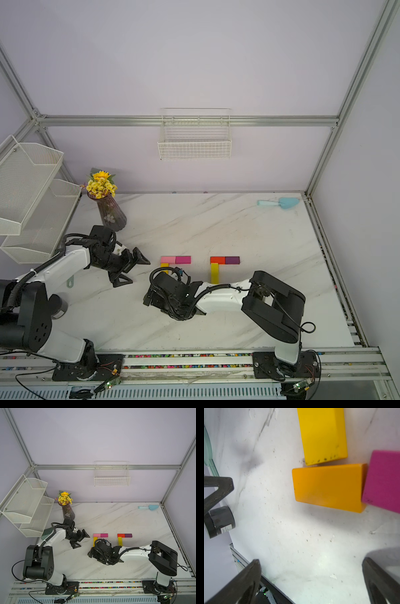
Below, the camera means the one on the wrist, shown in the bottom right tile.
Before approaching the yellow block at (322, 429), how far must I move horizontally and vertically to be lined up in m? 0.007 right / 0.092 up
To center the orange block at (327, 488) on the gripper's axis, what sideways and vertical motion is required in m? 0.012 right / 0.057 up
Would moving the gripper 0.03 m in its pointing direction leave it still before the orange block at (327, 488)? No.
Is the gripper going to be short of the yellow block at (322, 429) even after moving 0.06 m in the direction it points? No.
